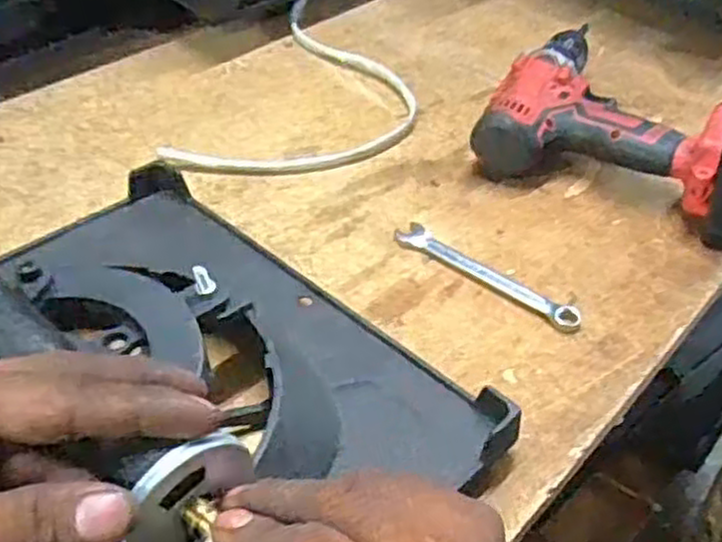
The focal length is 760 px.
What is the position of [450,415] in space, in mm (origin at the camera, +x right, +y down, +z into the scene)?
(46, 73, 378)

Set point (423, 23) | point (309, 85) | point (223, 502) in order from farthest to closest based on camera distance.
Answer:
point (423, 23) > point (309, 85) > point (223, 502)

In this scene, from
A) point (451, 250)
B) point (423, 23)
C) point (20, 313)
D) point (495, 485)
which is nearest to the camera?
point (20, 313)

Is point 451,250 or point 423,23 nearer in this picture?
point 451,250

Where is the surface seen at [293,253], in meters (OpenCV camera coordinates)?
(-0.040, -0.010, 0.500)

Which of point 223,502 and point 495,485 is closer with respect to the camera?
point 223,502

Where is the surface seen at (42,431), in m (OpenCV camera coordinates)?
(-0.092, 0.048, 0.238)

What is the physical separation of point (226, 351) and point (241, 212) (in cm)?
12.1

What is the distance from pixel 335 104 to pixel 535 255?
0.744ft

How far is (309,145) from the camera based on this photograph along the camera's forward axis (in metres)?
0.59

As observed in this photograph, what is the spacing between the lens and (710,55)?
0.69 metres

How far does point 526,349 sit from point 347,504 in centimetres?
21.7

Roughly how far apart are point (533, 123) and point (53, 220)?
1.051 feet

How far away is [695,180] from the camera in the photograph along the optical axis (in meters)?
0.48

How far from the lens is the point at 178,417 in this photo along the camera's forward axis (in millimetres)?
249

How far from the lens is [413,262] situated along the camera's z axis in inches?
19.16

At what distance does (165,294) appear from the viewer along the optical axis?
37.3 centimetres

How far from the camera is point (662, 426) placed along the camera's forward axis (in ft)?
3.26

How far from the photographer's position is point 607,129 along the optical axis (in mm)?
515

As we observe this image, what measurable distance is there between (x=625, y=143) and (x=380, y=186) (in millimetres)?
172

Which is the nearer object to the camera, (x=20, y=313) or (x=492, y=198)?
(x=20, y=313)

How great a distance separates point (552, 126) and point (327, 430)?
28.0 centimetres

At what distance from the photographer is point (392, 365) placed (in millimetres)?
406
